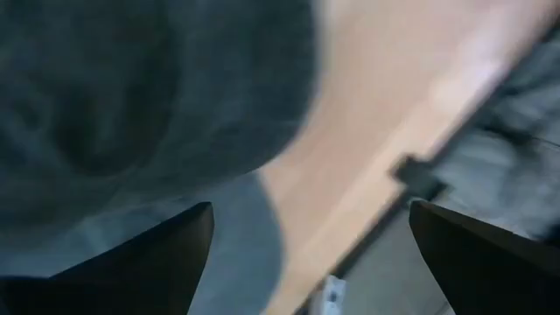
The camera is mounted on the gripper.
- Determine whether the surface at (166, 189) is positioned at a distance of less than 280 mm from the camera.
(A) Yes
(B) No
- (A) Yes
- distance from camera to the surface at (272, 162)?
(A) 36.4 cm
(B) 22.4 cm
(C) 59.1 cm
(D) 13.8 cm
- (B) 22.4 cm
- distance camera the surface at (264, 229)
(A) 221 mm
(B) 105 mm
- (A) 221 mm
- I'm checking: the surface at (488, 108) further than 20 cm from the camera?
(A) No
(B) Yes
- (B) Yes
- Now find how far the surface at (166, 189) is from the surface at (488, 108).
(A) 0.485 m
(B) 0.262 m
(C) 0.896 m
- (B) 0.262 m
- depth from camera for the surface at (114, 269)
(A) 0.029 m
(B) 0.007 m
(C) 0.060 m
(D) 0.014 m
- (C) 0.060 m
